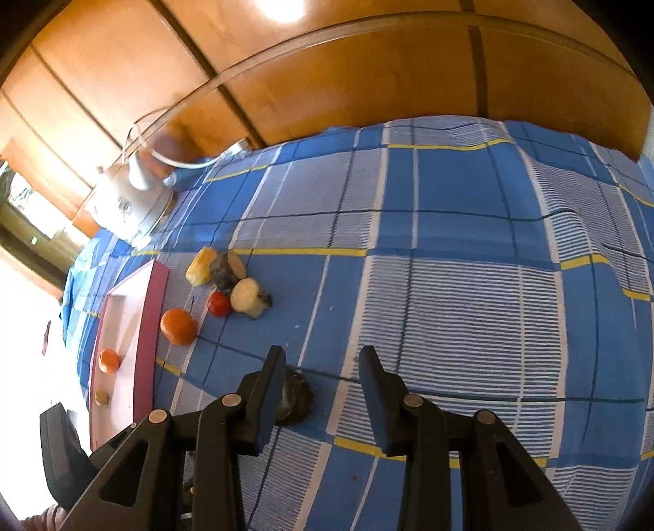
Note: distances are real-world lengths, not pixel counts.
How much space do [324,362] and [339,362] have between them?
1.2 cm

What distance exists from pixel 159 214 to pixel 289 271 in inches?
14.06

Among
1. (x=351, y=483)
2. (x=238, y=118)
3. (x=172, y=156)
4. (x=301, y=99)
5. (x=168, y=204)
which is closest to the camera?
(x=351, y=483)

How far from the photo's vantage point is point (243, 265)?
0.872ft

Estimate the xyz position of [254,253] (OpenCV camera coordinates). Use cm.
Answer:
(-7.6, -3.6, 27.3)

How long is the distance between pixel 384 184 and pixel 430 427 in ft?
0.789

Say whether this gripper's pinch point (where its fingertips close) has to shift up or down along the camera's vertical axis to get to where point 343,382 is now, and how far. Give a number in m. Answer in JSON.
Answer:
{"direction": "down", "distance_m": 0.036}

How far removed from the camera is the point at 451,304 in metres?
0.172

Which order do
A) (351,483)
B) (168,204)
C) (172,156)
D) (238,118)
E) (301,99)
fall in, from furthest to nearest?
(172,156) > (168,204) > (238,118) > (301,99) > (351,483)

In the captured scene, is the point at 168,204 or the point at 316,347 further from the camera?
the point at 168,204

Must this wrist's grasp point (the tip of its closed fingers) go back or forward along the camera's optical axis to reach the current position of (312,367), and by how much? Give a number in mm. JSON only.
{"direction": "forward", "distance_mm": 62}

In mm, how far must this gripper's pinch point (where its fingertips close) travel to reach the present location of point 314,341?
73

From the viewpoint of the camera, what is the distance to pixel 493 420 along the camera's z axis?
0.058 metres

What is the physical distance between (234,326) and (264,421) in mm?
177

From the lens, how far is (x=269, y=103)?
328mm

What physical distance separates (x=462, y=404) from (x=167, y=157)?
2.261ft

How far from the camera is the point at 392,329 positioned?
0.595 ft

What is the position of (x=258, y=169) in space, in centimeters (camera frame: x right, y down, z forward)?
(-10.0, -18.3, 35.8)

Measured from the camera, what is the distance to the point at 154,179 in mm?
379

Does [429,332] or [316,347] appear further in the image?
[316,347]

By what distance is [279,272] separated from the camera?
247mm

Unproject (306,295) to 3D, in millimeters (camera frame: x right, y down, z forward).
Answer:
(-14, 9, 223)

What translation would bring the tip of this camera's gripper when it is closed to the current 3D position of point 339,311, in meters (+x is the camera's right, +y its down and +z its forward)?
(0.013, -0.015, 0.075)

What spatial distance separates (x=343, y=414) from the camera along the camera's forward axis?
0.164m

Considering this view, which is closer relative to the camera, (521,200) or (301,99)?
(521,200)

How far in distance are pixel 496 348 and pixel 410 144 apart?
0.812 ft

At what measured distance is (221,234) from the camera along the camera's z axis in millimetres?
313
